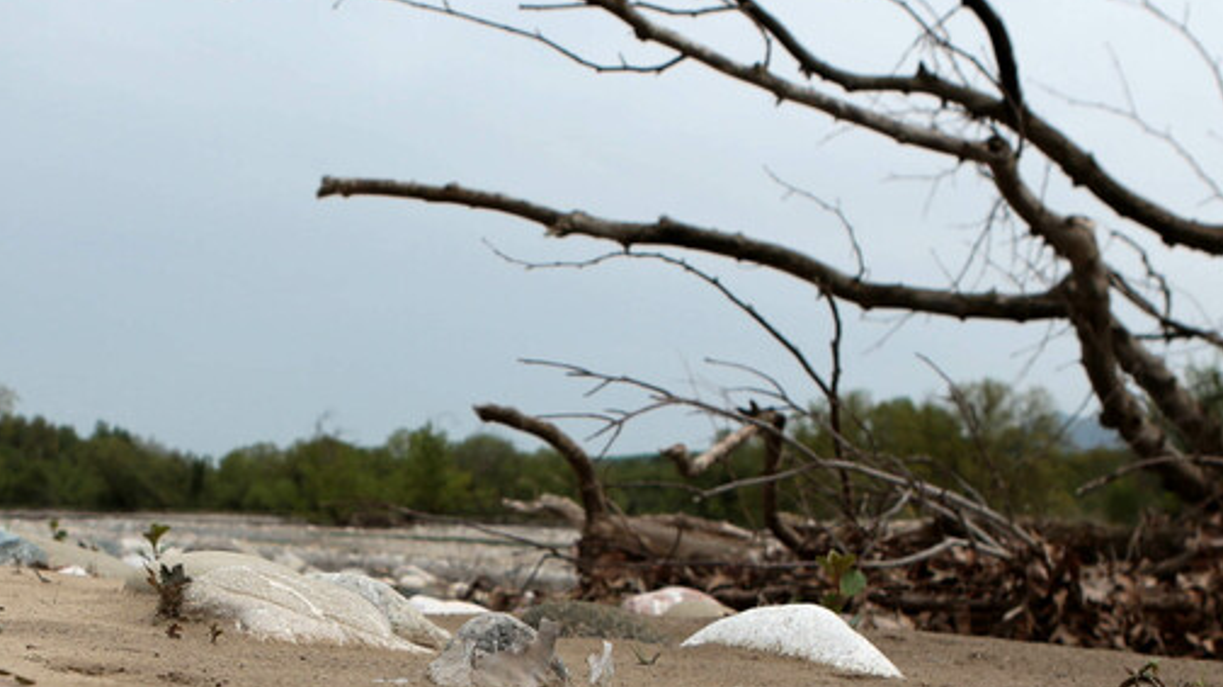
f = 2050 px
What distance is the white rock located at (282,603) from the camera at? Somewhere near 1.53 meters.
is the spot at (981,574) closer than 3.2 meters to the camera Yep.
The spot at (1136,600) to the white rock located at (282,603), how far? The distance is about 0.85 meters.
depth from camera for the spot at (1136,600) 1.90 meters.
From the camera, how far is the spot at (1034,564)? About 1.91 meters from the camera.
camera to the spot at (1124,620) distance pls About 1.90 meters from the camera.
